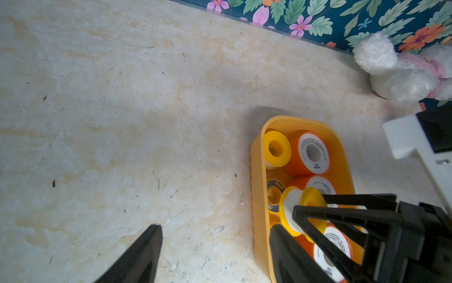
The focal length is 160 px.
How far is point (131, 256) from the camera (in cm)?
6.8
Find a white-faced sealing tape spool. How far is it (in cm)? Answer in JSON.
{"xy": [333, 234], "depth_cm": 22.4}
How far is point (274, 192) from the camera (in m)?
0.270
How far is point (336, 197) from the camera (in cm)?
17.8
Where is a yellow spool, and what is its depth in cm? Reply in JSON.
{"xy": [276, 145], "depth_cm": 27.5}
